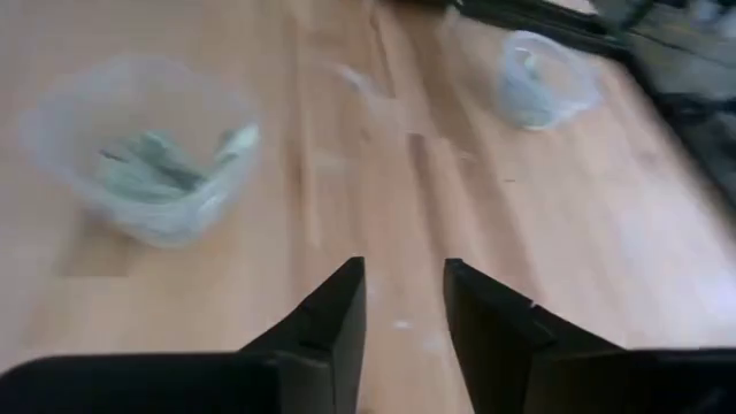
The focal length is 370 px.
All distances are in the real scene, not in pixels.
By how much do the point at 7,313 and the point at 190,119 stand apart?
0.463 ft

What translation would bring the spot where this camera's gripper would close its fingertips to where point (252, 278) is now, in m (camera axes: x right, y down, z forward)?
(-0.079, 0.021, 0.100)

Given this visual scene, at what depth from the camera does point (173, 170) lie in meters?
0.22

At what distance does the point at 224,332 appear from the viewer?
0.19m

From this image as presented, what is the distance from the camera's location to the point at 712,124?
51.4 centimetres

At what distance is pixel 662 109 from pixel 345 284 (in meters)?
0.60

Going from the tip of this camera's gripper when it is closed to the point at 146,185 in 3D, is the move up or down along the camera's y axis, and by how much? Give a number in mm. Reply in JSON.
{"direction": "up", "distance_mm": 31}

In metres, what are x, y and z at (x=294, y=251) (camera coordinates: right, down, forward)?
(-0.049, 0.026, 0.226)

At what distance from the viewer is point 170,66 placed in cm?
26.5

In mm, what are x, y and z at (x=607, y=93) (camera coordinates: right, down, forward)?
(313, -154, 495)

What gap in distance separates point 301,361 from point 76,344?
0.599 ft

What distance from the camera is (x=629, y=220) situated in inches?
14.41

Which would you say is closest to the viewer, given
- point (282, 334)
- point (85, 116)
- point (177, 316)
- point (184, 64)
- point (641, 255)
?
point (282, 334)

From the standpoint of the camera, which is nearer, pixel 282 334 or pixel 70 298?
pixel 282 334

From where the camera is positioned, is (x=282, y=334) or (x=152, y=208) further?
(x=152, y=208)

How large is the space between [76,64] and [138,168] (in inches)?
3.71

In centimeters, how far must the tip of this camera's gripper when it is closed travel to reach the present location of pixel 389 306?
12.8

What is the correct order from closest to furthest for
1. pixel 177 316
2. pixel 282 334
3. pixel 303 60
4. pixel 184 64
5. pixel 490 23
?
pixel 282 334, pixel 177 316, pixel 184 64, pixel 303 60, pixel 490 23

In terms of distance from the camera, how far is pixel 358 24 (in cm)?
37.3

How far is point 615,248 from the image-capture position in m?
0.34

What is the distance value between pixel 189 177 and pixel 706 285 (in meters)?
0.46

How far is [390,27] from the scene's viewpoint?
0.39 metres

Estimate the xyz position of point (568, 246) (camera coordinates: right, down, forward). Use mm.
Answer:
(165, 33, 315)

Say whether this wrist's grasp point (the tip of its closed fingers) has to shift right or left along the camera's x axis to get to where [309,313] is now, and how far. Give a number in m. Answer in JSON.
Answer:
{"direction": "left", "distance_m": 0.023}

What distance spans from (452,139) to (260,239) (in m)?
0.19

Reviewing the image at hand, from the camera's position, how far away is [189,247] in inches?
8.07

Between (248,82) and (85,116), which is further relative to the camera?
(248,82)
